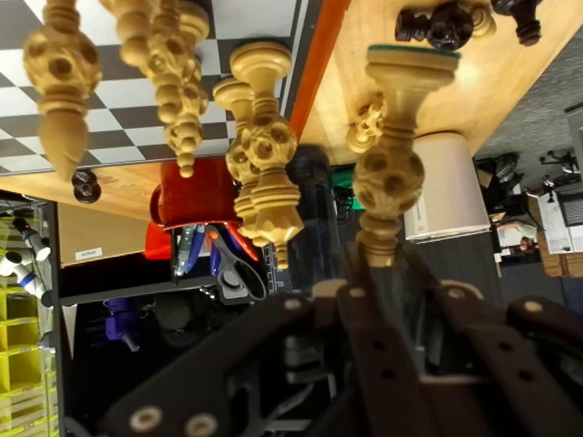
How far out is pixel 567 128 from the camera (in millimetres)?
4957

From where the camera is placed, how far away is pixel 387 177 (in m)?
0.148

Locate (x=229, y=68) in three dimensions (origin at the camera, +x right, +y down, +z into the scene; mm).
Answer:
(-38, -91, 271)

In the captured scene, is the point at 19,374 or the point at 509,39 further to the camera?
the point at 19,374

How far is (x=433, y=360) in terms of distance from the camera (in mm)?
125

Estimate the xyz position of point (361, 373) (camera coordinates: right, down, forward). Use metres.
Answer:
(0.013, 0.030, 0.086)

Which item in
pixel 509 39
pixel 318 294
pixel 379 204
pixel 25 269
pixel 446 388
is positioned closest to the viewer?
pixel 446 388

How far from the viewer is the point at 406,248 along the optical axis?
0.156 meters

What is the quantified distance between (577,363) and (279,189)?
161 millimetres

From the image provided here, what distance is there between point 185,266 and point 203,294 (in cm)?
90.6

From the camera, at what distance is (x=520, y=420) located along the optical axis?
0.074 meters

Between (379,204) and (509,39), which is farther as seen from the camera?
(509,39)

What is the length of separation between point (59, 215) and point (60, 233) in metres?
0.056

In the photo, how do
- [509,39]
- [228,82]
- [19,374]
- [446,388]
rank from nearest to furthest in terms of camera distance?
1. [446,388]
2. [228,82]
3. [509,39]
4. [19,374]

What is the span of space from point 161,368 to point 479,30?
1.432 m

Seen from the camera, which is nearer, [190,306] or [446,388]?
[446,388]

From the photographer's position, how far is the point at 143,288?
1.361 meters

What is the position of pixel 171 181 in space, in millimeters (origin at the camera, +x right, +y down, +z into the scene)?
(-127, -40, 474)

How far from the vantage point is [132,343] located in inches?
56.02

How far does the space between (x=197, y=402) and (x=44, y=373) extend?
4.611 m

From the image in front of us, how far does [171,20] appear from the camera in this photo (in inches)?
6.61

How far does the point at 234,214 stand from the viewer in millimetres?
492

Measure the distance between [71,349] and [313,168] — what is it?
49.59 inches
